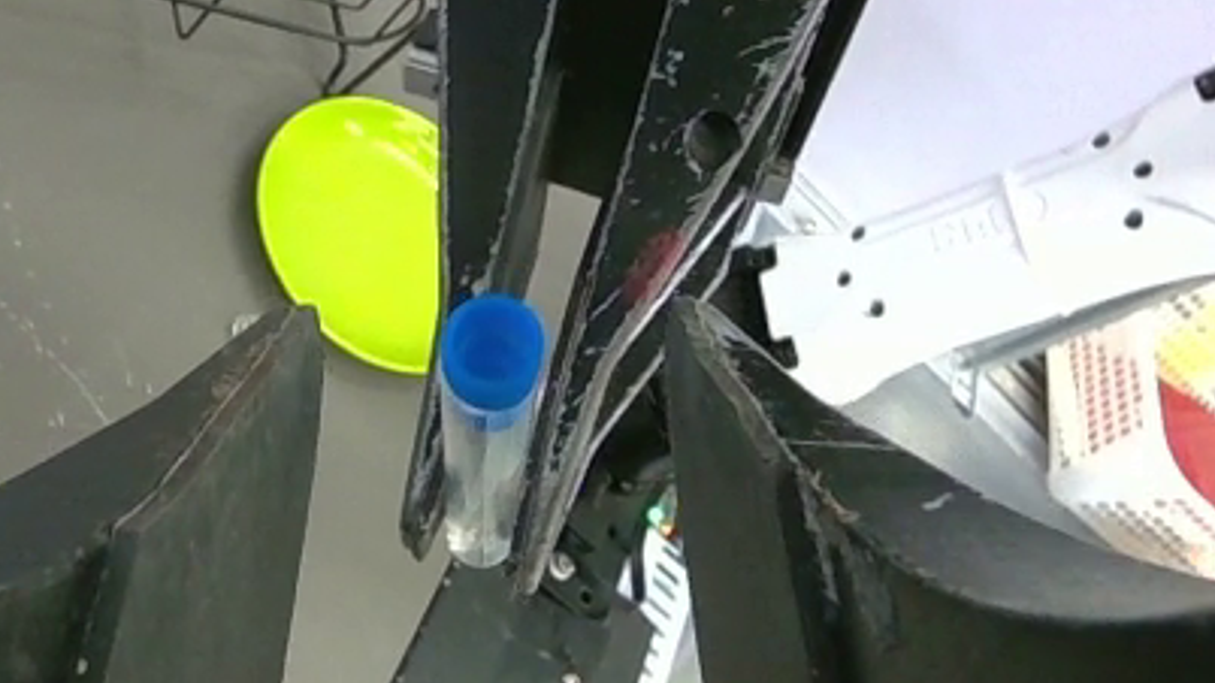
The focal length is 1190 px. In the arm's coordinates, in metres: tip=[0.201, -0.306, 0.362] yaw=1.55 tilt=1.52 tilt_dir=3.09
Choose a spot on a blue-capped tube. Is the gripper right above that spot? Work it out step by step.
Blue-capped tube: pixel (497, 336)
Going straight down, the gripper lands at: (454, 357)
Gap right in the image ≈ 0.005 m
Gap up in the image ≈ 0.004 m
Image right, in the arm's axes = (cos(yaw), sin(yaw)) = (cos(1.55), sin(1.55)) = (0.021, 1.000)
Image up, in the arm's axes = (-sin(yaw), cos(yaw)) = (-1.000, 0.021)
Move = gap right · image right + gap up · image up = 0.005 · (0.021, 1.000) + 0.004 · (-1.000, 0.021) = (-0.004, 0.005) m
Goal = tip + move = (0.201, -0.306) + (-0.004, 0.005) = (0.197, -0.301) m
Length of the move = √((-0.004)² + 0.005²) = 0.006 m
Lined up (within 0.02 m)? 0.006 < 0.02, so yes
